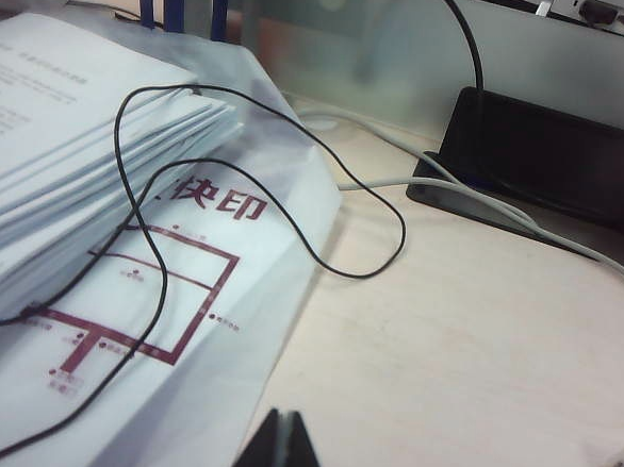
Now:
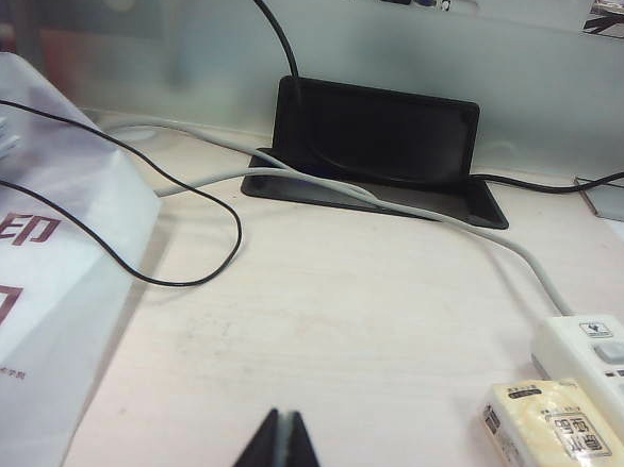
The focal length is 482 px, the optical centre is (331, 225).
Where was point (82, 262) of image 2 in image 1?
[281, 242]
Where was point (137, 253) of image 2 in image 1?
[321, 242]
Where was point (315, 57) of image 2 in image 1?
[500, 70]
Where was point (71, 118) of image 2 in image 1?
[282, 112]
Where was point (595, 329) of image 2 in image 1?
out of view
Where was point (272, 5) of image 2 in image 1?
[470, 19]
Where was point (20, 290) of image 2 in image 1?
[238, 259]
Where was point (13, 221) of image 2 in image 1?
[233, 197]
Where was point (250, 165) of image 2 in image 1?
[419, 170]
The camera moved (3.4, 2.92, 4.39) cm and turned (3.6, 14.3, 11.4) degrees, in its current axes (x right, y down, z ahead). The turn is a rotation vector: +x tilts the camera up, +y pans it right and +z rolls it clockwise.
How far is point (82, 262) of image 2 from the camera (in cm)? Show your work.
In image 1: (281, 242)
Lens distortion: small
Corrected for the turn = (281, 242) rotated by (-3.6, -14.3, -11.4) degrees = (162, 297)
Shift in x = 162 - 82 = 80 px
Pixels from centre = 162 - 331 = -169 px
Depth = (focal length * move right - pixels from centre * move ahead) / shift = (482 * 3.4 - (-169) * 4.39) / 80 = (1638.8 - (-741.91)) / 80 = 2380.71 / 80 = 29.8 cm
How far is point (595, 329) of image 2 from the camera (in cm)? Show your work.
In image 1: out of view, so can't triangulate
Estimated depth: about 30.4 cm
